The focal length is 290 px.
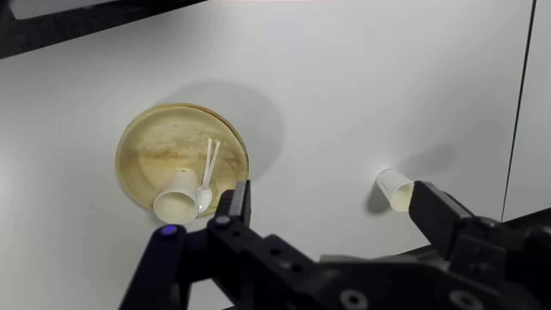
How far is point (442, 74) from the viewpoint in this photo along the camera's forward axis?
631 millimetres

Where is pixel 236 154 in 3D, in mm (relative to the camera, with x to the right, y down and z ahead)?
(-68, 0, 581)

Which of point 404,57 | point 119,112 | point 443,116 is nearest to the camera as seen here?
point 119,112

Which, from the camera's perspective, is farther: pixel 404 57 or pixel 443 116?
pixel 443 116

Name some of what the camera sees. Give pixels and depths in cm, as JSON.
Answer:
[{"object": "freestanding paper cup", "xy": [392, 188], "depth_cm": 66.0}]

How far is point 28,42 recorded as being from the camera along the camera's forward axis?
49.7 cm

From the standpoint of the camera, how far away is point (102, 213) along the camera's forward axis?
64.5 cm

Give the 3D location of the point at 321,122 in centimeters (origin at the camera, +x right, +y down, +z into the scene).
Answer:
(10.9, -7.0, 63.4)

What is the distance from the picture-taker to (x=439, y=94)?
2.138ft

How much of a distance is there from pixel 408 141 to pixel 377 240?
11.71 inches

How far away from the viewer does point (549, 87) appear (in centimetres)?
68.5

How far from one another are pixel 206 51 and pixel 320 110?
0.836 feet

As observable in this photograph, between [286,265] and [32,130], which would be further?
[32,130]

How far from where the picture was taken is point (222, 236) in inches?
4.18

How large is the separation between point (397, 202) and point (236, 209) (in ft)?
2.064

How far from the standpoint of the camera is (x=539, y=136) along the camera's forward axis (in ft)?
2.442

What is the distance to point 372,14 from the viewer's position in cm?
55.7

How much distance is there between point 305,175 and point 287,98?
19.1cm
